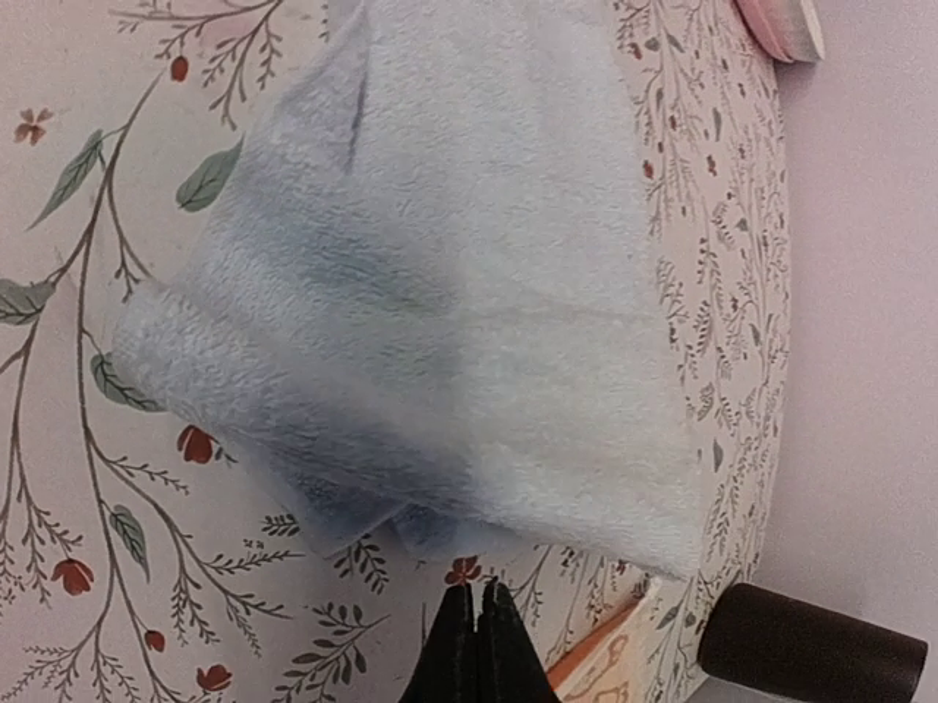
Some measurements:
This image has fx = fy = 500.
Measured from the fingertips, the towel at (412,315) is 9 centimeters away.
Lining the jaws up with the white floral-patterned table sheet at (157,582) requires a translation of 9 centimeters left and 2 centimeters down.
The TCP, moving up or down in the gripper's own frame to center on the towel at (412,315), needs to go 3 centimeters up.
